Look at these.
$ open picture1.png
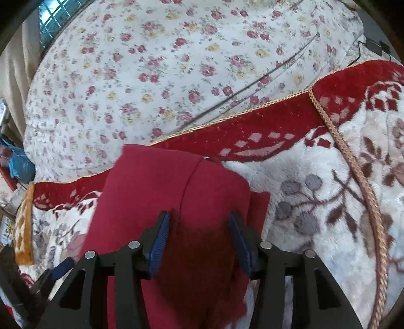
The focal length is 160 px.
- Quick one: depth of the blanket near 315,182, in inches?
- ~6 in
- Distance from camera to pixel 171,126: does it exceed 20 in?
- nope
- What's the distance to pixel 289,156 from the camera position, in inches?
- ~7 in
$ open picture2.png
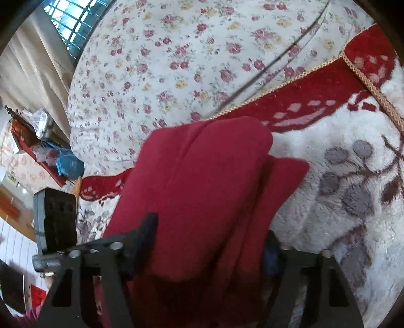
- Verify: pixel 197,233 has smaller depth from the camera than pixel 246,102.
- yep
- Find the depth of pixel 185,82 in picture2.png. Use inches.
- ~12 in
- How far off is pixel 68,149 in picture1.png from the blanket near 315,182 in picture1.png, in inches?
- ~25 in
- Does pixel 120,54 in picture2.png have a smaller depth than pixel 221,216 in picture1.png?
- nope
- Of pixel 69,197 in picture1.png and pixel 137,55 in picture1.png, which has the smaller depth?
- pixel 137,55 in picture1.png
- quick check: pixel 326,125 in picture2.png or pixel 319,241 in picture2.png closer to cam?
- pixel 319,241 in picture2.png
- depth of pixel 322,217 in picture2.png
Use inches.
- ~3 in
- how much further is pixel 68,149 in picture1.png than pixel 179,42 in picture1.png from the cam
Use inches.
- ~5 in
